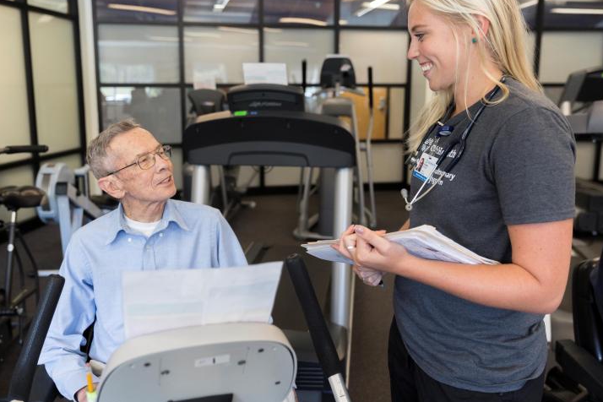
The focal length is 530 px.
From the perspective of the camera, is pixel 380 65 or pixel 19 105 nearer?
pixel 19 105

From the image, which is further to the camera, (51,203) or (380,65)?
(380,65)

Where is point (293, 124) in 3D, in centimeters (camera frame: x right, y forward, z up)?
(-3, 223, 32)

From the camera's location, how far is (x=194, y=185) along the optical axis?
2.37m

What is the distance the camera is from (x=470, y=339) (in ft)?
3.54

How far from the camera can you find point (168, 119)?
6757 mm

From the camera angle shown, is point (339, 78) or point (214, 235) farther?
point (339, 78)

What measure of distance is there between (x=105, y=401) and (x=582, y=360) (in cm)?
140

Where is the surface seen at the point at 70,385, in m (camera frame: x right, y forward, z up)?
(-0.59, 1.35, -0.47)

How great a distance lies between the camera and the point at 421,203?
1.15 metres

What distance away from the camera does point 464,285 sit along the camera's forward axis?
936 mm

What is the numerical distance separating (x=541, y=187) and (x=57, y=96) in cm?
585

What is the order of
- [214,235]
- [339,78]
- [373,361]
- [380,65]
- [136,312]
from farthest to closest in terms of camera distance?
[380,65] → [339,78] → [373,361] → [214,235] → [136,312]

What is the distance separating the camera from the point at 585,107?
160 inches

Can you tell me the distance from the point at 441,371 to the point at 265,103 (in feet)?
5.84

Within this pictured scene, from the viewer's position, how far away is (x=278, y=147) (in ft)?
7.39

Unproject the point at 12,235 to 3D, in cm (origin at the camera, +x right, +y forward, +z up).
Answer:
(-149, 270, -18)

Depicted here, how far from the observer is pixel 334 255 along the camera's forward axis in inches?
45.3

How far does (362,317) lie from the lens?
3.42 metres

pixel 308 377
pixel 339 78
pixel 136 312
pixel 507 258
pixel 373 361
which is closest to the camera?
pixel 136 312

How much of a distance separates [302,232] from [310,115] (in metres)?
2.87

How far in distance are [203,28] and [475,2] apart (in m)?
6.11

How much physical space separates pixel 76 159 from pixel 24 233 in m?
1.31
